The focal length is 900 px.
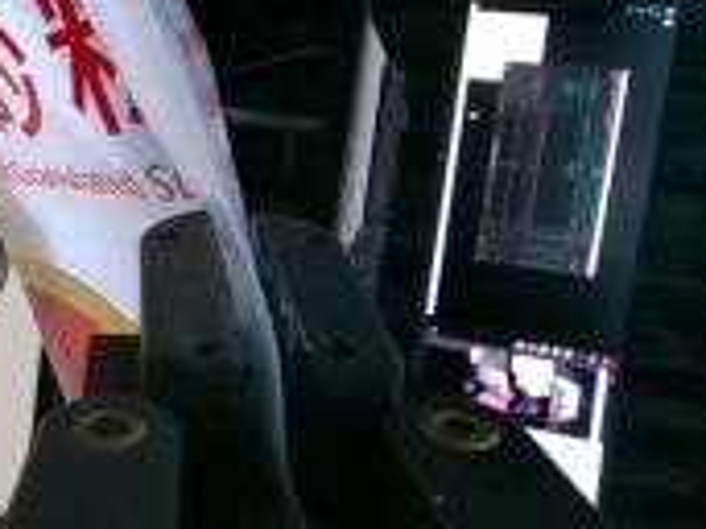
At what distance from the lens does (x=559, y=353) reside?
1.68 meters

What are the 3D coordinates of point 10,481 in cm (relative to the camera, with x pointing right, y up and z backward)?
(-22.8, -14.7, -57.5)

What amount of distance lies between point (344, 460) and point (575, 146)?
5.276 feet

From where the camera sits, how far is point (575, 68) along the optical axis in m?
1.60

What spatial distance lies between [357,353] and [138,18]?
0.151ft

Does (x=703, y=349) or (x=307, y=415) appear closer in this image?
(x=307, y=415)

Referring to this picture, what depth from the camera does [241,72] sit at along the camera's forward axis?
6.201 ft

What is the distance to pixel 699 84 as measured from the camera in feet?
6.34

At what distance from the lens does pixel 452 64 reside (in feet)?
5.33

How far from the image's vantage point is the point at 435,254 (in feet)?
5.52

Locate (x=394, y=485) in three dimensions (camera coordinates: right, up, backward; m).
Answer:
(0.003, -0.017, -0.072)

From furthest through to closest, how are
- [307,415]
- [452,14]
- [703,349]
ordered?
[703,349], [452,14], [307,415]

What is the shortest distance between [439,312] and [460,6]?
21.15 inches

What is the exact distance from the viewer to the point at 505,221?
1664 millimetres

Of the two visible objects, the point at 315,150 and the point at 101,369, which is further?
the point at 315,150

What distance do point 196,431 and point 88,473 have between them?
16mm

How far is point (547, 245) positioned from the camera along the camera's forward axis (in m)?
1.66

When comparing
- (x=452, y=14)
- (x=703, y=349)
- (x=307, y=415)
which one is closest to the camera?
(x=307, y=415)

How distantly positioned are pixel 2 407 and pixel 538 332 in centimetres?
125.2

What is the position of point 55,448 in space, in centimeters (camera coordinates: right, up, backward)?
(-2.2, -1.4, -6.5)

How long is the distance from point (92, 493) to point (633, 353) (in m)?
2.03

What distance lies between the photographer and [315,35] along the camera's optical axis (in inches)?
74.13

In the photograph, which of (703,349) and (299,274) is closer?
(299,274)
